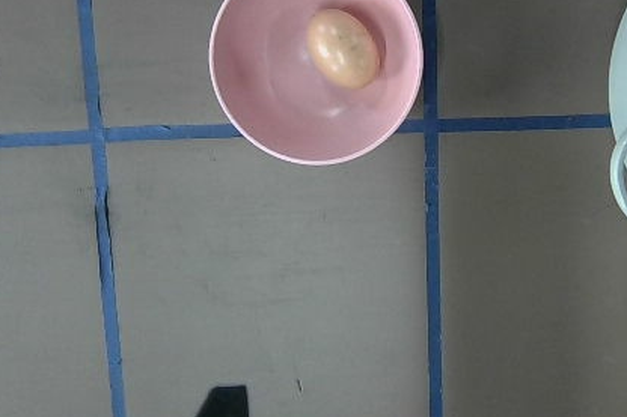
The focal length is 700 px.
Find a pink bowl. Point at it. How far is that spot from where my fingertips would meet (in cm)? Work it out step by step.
Where the fingertips would meet: at (457, 401), depth ≈ 16.0 cm
Pink bowl: at (281, 107), depth ≈ 47.8 cm
Forward = object depth - fingertip depth = 47.8 - 16.0 = 31.8 cm
Right of the fingertips ≈ -9.7 cm
Down from the fingertips ≈ -8.6 cm
Total distance = √(forward² + right² + down²) = √(31.8² + (-9.7)² + (-8.6)²) = 34.3 cm
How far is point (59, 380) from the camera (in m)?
0.52
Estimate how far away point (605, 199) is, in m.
0.51
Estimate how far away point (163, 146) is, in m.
0.50
